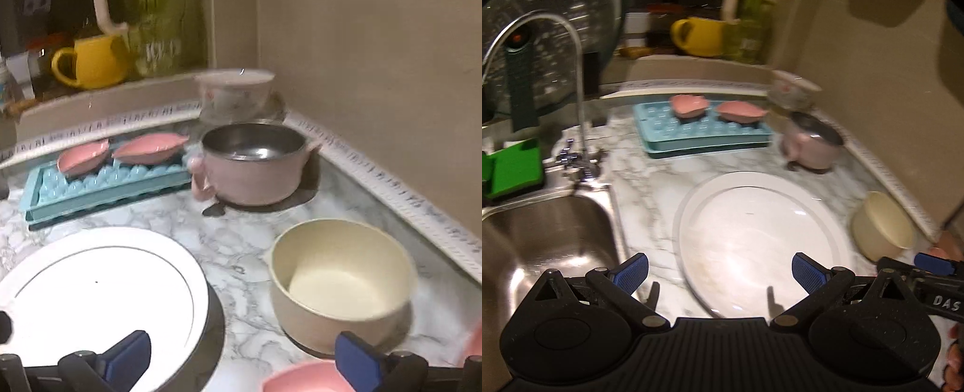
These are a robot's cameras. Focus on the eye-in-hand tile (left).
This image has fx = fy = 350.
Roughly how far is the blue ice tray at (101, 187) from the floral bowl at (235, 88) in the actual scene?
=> Just about 215 mm.
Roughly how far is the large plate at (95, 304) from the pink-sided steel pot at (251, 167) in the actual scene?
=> Just about 208 mm.
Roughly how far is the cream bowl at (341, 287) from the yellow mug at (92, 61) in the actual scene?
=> Just about 462 mm.
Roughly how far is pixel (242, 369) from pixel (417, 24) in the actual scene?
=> Just about 323 mm.
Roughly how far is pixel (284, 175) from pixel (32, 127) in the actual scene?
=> Just about 390 mm.
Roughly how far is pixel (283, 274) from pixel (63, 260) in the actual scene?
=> Just about 212 mm.
